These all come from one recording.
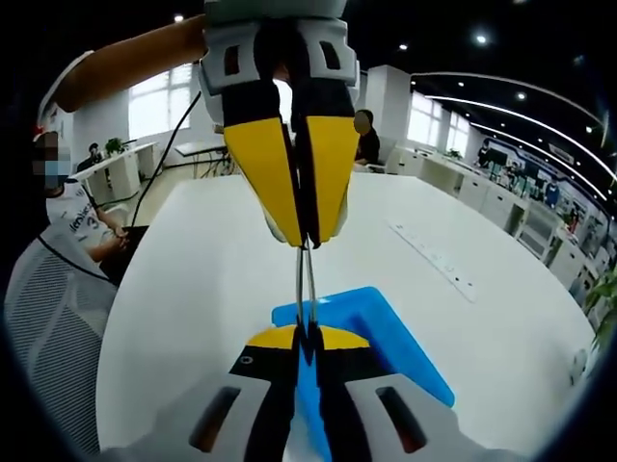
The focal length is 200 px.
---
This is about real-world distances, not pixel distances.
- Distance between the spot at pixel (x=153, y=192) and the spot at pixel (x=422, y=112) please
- 6.19 meters
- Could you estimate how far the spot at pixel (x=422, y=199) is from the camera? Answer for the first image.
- 0.68 meters
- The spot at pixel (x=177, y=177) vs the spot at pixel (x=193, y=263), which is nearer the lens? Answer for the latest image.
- the spot at pixel (x=193, y=263)
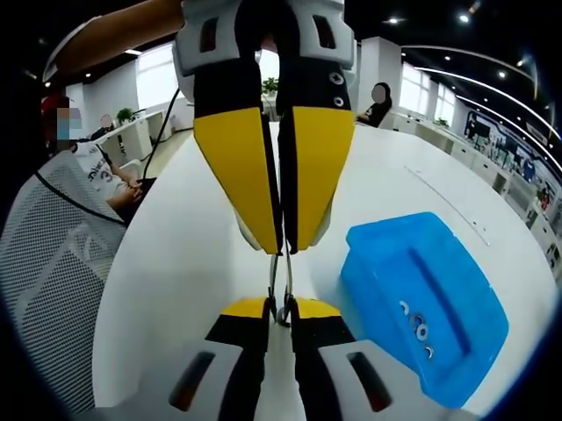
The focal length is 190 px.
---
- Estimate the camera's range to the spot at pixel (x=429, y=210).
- 0.25 meters
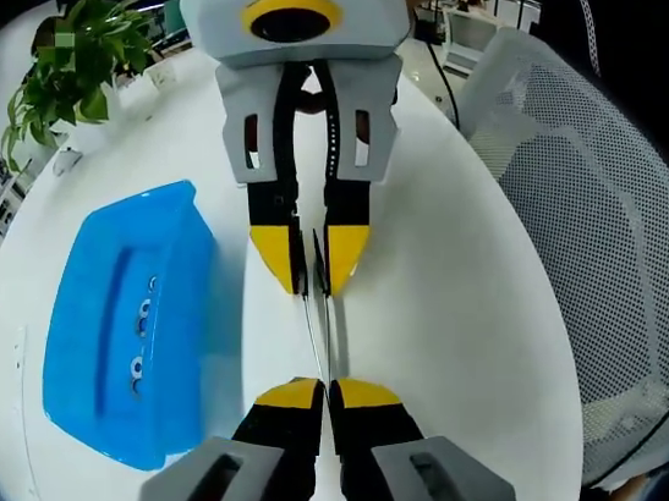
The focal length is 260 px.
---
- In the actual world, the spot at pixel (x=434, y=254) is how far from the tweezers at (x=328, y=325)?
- 0.09 meters
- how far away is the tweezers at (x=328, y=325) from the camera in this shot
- 0.14 meters
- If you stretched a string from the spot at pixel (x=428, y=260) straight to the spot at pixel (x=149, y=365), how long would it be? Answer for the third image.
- 0.17 meters
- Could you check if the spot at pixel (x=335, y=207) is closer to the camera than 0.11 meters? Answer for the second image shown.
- no
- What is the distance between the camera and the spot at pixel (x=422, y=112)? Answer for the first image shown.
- 4.01 meters
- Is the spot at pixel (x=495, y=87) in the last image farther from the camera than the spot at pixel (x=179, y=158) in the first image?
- no
